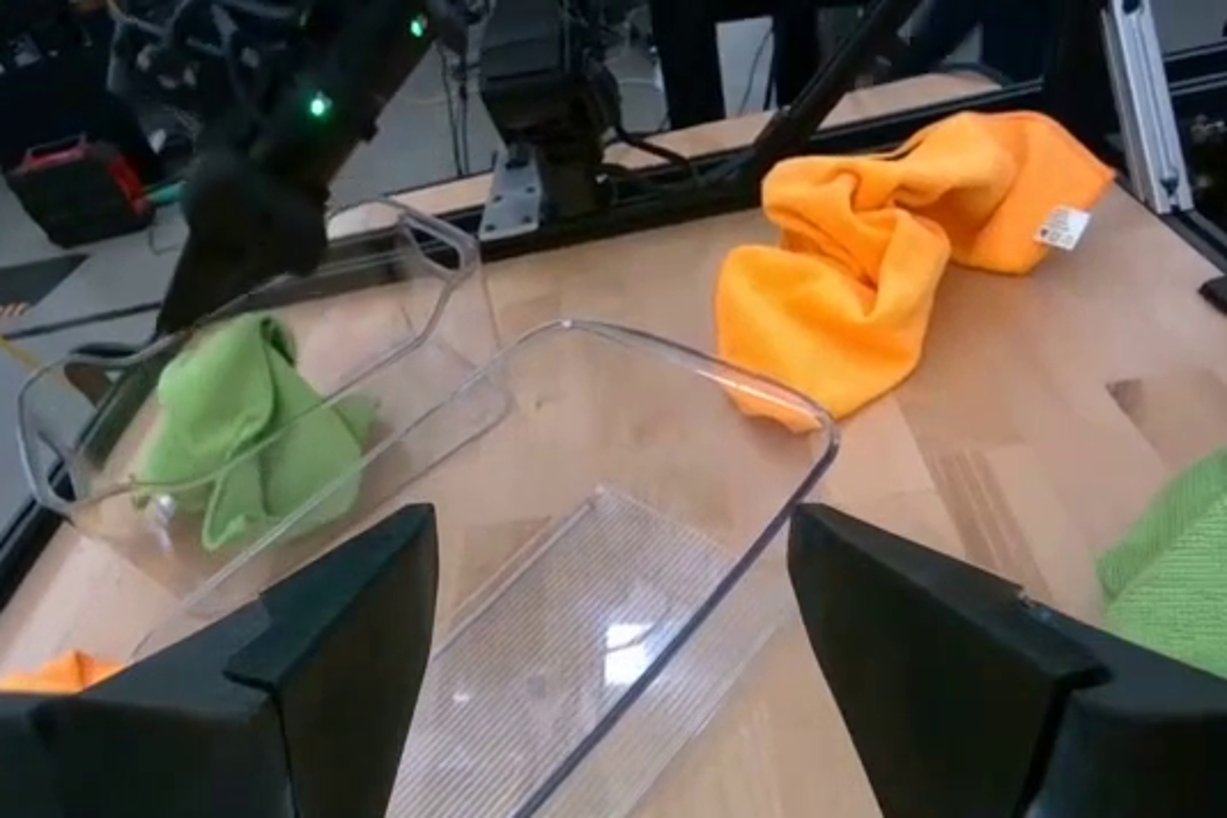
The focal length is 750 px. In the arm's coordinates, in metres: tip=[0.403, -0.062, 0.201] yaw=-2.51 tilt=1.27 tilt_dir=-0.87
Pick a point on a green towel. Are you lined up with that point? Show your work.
Green towel: pixel (1189, 573)
Where the gripper would land if it went straight down: below the picture
Offset right in the picture ~ 0.156 m
Offset up in the picture ~ 0.073 m
Picture right, in the arm's axes = (cos(yaw), sin(yaw)) = (cos(-2.51), sin(-2.51)) = (-0.807, -0.590)
Picture up, in the arm's axes = (-sin(yaw), cos(yaw)) = (0.590, -0.807)
Move = offset right * picture right + offset up * picture up = 0.156 * (-0.807, -0.590) + 0.073 * (0.590, -0.807) = (-0.083, -0.151) m
Goal = tip + move = (0.403, -0.062) + (-0.083, -0.151) = (0.320, -0.213) m
Distance to move = sqrt((-0.083)**2 + (-0.151)**2) = 0.172 m
Lined up (within 0.02 m)? 0.172 >= 0.02, so no
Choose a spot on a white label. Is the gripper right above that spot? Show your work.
White label: pixel (1065, 226)
Where the gripper would land if it went straight down: below the picture
Offset right in the picture ~ 0.253 m
Offset up in the picture ~ 0.322 m
Picture right, in the arm's axes = (cos(yaw), sin(yaw)) = (cos(-2.51), sin(-2.51)) = (-0.807, -0.590)
Picture up, in the arm's axes = (-sin(yaw), cos(yaw)) = (0.590, -0.807)
Move = offset right * picture right + offset up * picture up = 0.253 * (-0.807, -0.590) + 0.322 * (0.590, -0.807) = (-0.014, -0.409) m
Goal = tip + move = (0.403, -0.062) + (-0.014, -0.409) = (0.389, -0.471) m
Distance to move = sqrt((-0.014)**2 + (-0.409)**2) = 0.409 m
Lined up (within 0.02 m)? 0.409 >= 0.02, so no
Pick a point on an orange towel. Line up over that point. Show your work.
Orange towel: pixel (826, 297)
Where the gripper would land if it went straight down: below the picture
Offset right in the picture ~ 0.112 m
Offset up in the picture ~ 0.292 m
Picture right, in the arm's axes = (cos(yaw), sin(yaw)) = (cos(-2.51), sin(-2.51)) = (-0.807, -0.590)
Picture up, in the arm's axes = (-sin(yaw), cos(yaw)) = (0.590, -0.807)
Move = offset right * picture right + offset up * picture up = 0.112 * (-0.807, -0.590) + 0.292 * (0.590, -0.807) = (0.082, -0.302) m
Goal = tip + move = (0.403, -0.062) + (0.082, -0.302) = (0.485, -0.364) m
Distance to move = sqrt(0.082**2 + (-0.302)**2) = 0.313 m
Already lined up (within 0.02 m)? 0.313 >= 0.02, so no
